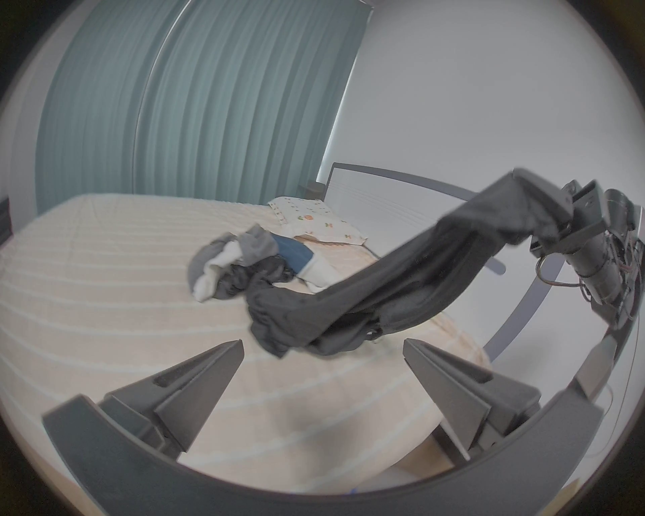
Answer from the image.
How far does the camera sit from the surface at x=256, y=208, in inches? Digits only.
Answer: 44.7
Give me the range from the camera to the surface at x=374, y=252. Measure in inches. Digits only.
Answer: 35.0
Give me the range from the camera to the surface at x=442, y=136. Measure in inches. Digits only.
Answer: 21.9
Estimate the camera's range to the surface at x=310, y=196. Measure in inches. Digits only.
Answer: 60.3
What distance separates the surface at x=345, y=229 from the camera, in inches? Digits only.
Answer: 37.3
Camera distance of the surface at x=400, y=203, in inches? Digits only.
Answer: 29.7
